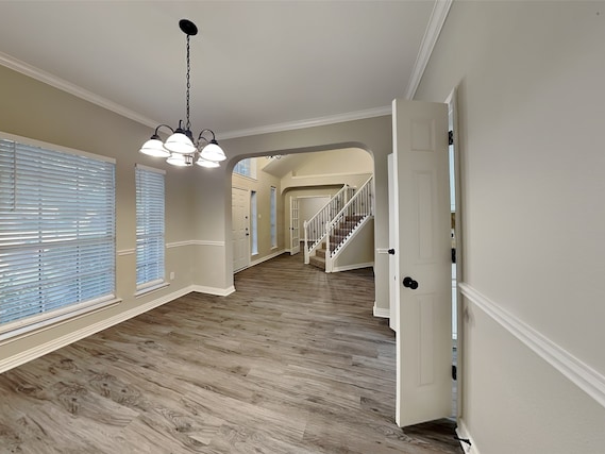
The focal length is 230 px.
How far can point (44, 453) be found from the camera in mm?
1274

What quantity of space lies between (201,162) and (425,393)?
8.12ft

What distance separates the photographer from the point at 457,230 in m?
1.39

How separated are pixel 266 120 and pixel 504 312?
3.23 metres

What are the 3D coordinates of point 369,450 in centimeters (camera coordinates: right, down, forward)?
(38, 129, 132)

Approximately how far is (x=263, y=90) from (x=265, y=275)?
3802 millimetres

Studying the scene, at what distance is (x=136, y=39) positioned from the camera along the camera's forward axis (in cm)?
178

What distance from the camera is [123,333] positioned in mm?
2576

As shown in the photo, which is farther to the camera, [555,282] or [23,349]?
[23,349]

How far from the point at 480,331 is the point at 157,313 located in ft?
11.8

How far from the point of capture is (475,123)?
1194 mm

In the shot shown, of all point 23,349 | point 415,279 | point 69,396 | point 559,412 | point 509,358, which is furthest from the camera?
point 23,349

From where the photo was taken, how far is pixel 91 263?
2.62m

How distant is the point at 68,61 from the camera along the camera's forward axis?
2.00 m

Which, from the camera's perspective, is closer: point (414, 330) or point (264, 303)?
point (414, 330)

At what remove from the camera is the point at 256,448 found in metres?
1.32

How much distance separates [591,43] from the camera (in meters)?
0.61

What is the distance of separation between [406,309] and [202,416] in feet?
5.02

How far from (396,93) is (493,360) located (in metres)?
2.62

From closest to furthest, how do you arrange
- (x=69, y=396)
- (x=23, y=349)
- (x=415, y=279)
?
1. (x=415, y=279)
2. (x=69, y=396)
3. (x=23, y=349)

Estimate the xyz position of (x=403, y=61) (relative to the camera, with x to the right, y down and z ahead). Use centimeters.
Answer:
(91, -150, 207)

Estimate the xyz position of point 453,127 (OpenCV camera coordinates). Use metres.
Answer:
(0.91, -0.61, 1.40)

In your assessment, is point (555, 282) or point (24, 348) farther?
point (24, 348)
